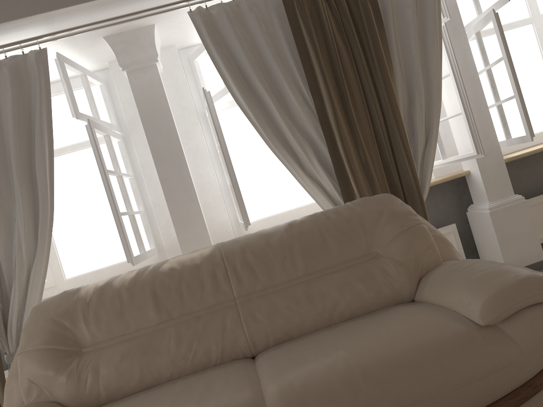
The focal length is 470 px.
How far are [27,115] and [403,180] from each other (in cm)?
219

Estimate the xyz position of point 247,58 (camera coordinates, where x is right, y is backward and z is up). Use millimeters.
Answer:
(-140, -2728, 844)

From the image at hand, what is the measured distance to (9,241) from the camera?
2622 millimetres

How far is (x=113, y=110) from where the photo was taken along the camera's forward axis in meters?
3.45

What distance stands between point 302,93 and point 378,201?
94 cm

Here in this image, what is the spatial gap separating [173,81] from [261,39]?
93 centimetres

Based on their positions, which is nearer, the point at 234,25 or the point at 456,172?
the point at 234,25

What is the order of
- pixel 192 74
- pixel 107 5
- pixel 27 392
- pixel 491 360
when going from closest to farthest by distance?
pixel 491 360, pixel 27 392, pixel 107 5, pixel 192 74

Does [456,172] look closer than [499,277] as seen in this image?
No

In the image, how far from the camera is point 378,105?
2793mm

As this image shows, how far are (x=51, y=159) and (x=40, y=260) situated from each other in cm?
57

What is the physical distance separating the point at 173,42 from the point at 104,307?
2.14 meters

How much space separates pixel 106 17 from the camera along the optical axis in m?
2.71

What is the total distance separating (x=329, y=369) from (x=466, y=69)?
262cm

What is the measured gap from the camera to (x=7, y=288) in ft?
8.59

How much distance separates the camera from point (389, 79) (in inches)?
108

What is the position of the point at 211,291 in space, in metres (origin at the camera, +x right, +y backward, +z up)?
(-0.25, -1.94, -0.36)

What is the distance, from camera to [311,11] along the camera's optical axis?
8.99 feet

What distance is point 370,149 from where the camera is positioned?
2.77 m

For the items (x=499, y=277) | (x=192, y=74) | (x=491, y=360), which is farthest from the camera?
(x=192, y=74)

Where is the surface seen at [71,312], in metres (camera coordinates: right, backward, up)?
(-0.82, -1.93, -0.45)

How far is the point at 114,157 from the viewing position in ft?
10.2
